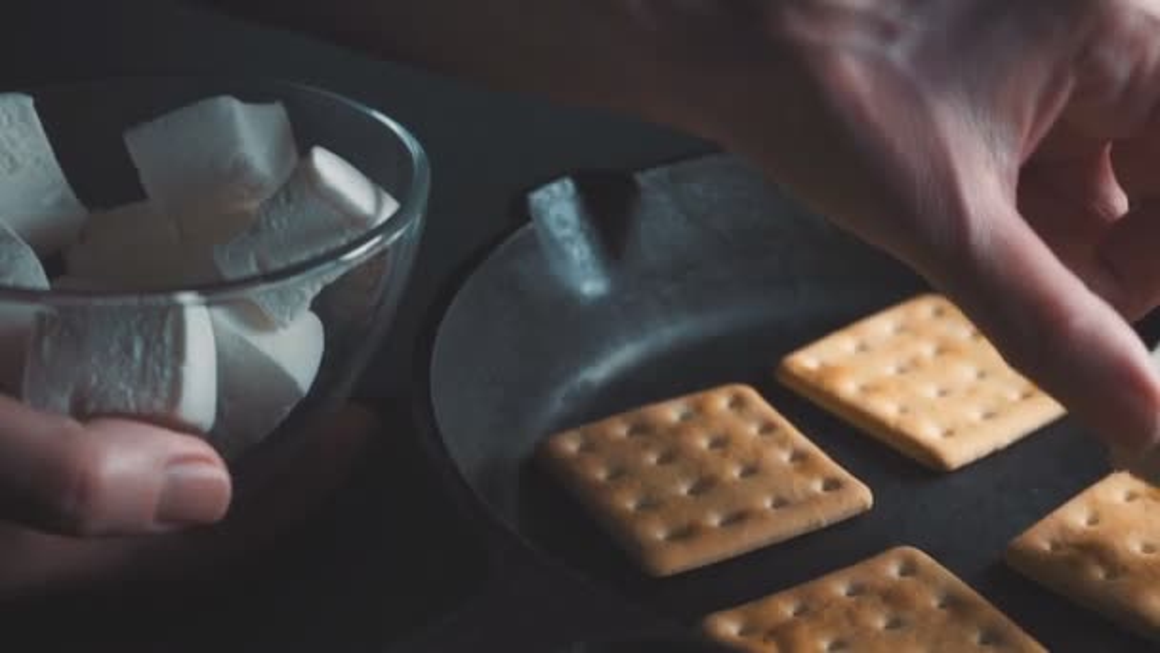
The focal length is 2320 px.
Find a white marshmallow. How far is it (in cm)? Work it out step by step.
Pixel: (124, 363)
Edges: (27, 359), (216, 371)
Apparent size = √((216 − 27)² + (371 − 359)²) = 189 px
Actual size ≈ 3.5 cm
Distance from the camera = focal length × actual size ÷ apparent size = 2320 × 3.5 ÷ 189 = 43.0 cm
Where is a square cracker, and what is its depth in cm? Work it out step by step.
Pixel: (703, 478)
Edges: (538, 459), (867, 489)
Apparent size = √((867 − 538)² + (489 − 459)²) = 330 px
Actual size ≈ 7.7 cm
Distance from the camera = focal length × actual size ÷ apparent size = 2320 × 7.7 ÷ 330 = 54.1 cm
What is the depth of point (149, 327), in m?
0.43
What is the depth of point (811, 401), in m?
0.58
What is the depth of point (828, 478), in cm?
53.9
